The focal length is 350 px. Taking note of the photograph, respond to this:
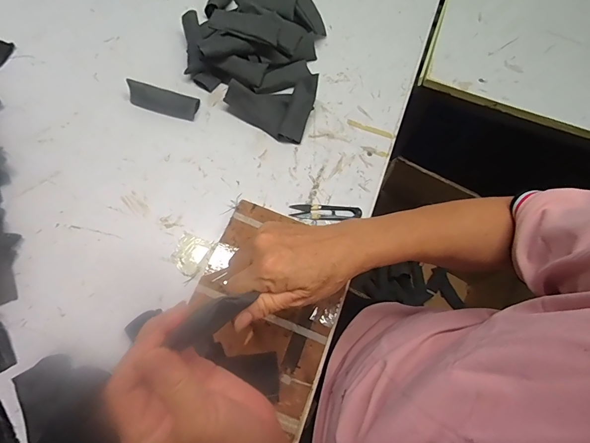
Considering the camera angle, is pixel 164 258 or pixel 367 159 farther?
pixel 367 159

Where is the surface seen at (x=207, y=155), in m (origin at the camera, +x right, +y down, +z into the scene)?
(-0.133, -0.101, 0.539)

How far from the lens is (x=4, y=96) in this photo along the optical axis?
0.559 m

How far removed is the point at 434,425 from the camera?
26.0 cm

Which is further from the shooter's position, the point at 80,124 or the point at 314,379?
the point at 80,124

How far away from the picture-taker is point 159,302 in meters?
0.455

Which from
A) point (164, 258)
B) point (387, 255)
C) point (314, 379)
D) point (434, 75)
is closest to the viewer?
point (387, 255)

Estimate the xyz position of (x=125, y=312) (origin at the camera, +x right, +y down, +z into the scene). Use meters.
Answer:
(-0.215, 0.116, 0.449)

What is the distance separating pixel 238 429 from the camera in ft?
0.650

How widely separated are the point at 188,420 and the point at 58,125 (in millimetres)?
530

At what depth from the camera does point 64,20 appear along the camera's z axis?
62.6 centimetres

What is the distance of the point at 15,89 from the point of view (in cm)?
56.4

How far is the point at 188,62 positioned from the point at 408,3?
432 millimetres

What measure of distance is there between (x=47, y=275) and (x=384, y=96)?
1.861 ft

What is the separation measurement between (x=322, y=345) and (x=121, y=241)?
30.1 cm

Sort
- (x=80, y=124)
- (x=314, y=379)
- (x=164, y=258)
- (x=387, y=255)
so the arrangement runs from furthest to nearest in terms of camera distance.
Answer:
(x=80, y=124) > (x=164, y=258) > (x=314, y=379) > (x=387, y=255)

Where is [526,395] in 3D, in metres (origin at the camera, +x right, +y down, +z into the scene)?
(0.150, 0.112, 0.229)

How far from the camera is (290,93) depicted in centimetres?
56.4

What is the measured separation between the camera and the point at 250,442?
20.0 centimetres

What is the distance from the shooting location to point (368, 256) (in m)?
0.285

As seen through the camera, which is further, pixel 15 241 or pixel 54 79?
pixel 54 79

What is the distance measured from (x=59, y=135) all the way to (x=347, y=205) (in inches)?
17.59

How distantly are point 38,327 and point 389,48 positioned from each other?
0.691m
